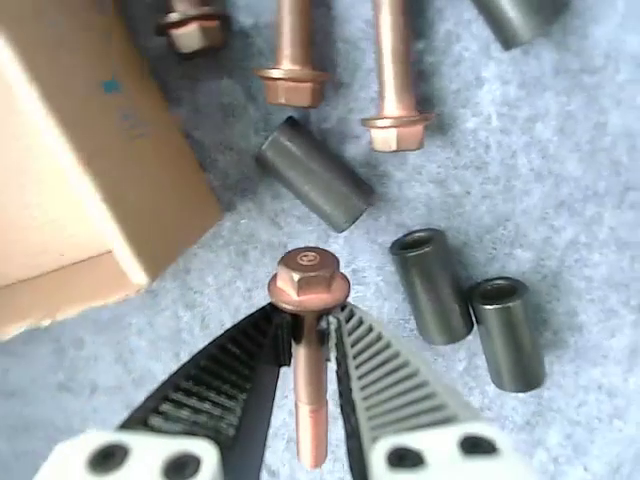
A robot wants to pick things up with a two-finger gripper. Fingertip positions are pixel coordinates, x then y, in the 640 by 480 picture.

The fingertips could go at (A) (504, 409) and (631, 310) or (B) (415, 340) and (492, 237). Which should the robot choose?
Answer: B

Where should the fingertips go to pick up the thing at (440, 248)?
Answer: [[418, 354], [529, 240]]

